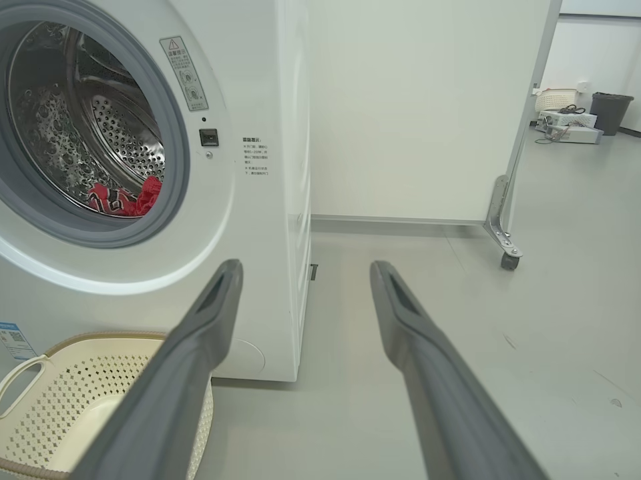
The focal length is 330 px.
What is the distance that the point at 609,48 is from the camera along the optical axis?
9.491 ft

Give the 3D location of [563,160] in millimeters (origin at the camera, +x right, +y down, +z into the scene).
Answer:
(1483, -485, 2153)

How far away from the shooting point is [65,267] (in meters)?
0.483

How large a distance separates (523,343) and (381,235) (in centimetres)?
57.5

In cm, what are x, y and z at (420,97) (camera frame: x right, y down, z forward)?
(27.3, -39.0, 96.0)

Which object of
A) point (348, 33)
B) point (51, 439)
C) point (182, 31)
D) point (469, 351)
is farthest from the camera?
point (348, 33)

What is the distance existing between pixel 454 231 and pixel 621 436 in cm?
77.6

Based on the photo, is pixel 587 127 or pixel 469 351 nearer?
pixel 469 351

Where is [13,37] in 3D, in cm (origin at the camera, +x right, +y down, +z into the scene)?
(-37.7, -25.2, 38.1)

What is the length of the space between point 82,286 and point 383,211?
0.883 meters

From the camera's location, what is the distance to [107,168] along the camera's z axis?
756 mm

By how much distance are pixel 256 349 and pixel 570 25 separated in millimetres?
3689

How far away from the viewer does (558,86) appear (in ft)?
10.112

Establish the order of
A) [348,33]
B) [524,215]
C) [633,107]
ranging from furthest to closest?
[633,107]
[524,215]
[348,33]

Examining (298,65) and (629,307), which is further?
(629,307)

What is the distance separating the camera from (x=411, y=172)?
1062 mm

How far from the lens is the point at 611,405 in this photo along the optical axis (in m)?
0.581

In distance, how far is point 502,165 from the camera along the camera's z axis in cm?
104.2

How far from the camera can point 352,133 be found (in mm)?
1013

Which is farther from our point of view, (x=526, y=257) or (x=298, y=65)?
(x=526, y=257)

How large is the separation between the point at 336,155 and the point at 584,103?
321.0 centimetres

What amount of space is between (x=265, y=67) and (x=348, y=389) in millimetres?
534

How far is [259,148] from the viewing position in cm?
38.1
